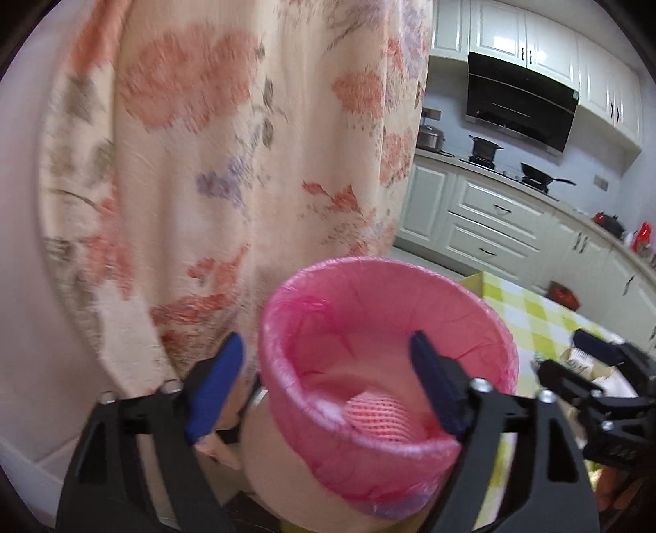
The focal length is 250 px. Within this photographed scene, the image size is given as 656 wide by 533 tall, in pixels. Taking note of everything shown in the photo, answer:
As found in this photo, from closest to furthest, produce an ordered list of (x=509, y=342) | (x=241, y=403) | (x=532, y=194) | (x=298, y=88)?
1. (x=509, y=342)
2. (x=298, y=88)
3. (x=241, y=403)
4. (x=532, y=194)

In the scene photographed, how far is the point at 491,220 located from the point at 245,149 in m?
1.739

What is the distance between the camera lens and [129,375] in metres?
0.133

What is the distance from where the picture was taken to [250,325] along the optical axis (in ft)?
0.947

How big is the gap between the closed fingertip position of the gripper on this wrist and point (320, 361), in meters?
0.233

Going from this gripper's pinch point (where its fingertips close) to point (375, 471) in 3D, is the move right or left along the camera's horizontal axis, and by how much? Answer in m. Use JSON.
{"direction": "right", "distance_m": 0.032}

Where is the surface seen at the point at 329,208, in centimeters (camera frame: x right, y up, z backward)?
(0.4, 8.8, -35.5)

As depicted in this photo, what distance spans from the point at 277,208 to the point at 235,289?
0.374ft

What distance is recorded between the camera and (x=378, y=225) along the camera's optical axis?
0.532 m

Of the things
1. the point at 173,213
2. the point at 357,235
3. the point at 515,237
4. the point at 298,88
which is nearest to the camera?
the point at 173,213

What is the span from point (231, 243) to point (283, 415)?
147mm

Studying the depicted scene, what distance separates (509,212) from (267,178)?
170.0 centimetres

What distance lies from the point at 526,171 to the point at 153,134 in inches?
82.42

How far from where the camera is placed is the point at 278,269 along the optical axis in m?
0.336

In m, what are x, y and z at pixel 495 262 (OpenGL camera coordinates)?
(1.197, 0.056, -1.512)

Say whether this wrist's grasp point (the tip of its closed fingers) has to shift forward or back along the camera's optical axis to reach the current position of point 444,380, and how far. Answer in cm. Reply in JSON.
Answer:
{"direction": "back", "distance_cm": 5.3}

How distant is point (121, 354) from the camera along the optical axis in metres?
0.128

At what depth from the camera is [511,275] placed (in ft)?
4.783

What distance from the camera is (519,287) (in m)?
0.444

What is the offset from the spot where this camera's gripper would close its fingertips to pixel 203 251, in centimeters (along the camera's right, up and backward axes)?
(-10.1, 5.0, -6.0)

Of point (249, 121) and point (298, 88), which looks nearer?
point (249, 121)

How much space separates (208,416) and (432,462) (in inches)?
5.22

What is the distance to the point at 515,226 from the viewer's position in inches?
52.65

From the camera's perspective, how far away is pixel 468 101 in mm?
1451

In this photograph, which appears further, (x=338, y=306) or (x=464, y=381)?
(x=338, y=306)

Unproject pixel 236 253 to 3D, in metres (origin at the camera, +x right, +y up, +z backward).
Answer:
(-0.083, 0.015, -0.221)

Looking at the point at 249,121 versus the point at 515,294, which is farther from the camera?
the point at 515,294
